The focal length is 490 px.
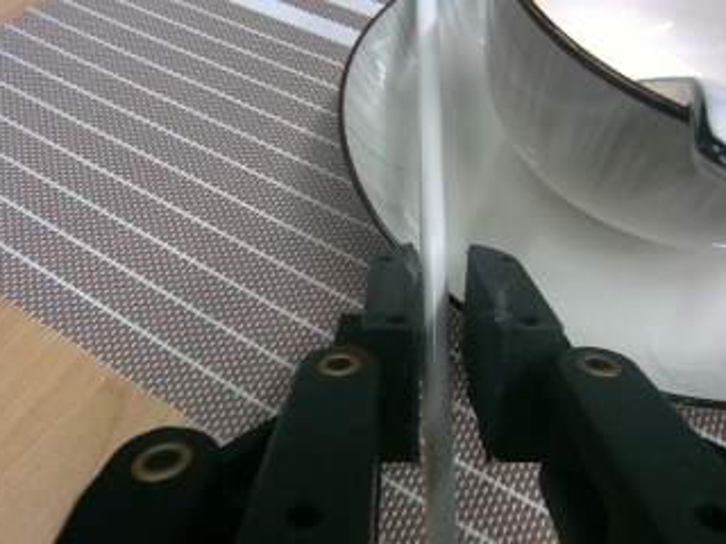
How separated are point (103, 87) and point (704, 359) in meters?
0.23

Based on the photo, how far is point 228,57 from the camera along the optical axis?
20.5 cm

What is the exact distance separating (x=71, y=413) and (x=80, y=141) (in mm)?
101

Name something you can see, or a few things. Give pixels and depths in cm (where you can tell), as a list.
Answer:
- bowl (595, 125): 9.4 cm
- thin white stick (429, 137)
- plate (595, 329): 13.0 cm

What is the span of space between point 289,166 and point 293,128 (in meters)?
0.02

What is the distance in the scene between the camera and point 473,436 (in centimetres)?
12.0

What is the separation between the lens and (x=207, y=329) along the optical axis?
5.68 inches

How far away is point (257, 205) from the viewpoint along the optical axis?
16.6 centimetres

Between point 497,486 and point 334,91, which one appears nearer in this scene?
point 497,486

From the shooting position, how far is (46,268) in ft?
0.51

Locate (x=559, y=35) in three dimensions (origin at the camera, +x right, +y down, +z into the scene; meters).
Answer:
(0.037, -0.045, 0.090)

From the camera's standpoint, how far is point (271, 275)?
0.500 feet

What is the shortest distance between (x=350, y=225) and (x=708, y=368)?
0.11m

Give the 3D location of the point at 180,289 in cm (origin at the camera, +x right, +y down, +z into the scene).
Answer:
(-5.4, 0.5, 15.1)

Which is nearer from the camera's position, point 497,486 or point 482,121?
point 497,486

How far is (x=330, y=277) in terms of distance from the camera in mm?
151

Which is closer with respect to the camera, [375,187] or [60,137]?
[375,187]

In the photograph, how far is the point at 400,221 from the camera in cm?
13.0
